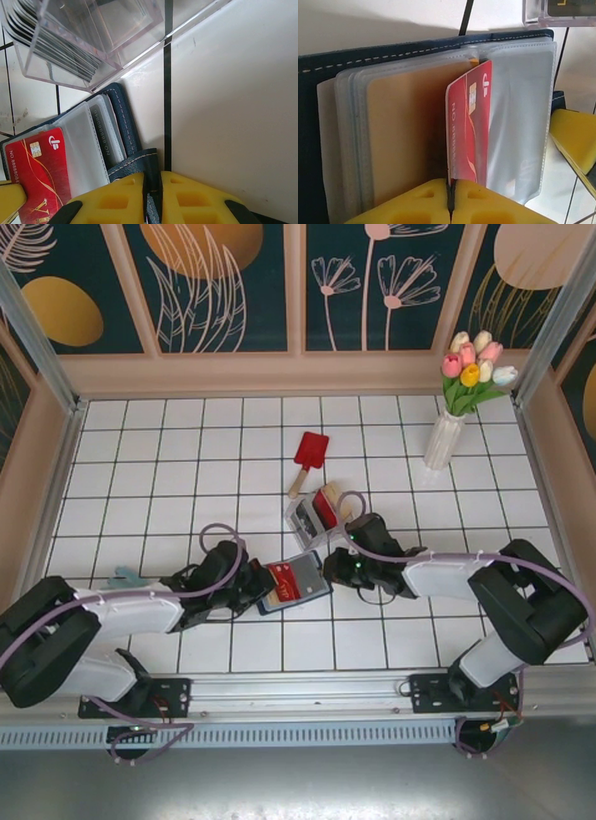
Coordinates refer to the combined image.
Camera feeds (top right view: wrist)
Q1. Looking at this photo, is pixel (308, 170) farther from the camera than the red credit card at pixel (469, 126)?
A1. no

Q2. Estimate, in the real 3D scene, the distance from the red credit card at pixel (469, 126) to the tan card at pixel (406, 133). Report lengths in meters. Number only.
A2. 0.026

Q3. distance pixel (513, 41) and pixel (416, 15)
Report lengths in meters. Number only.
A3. 0.055

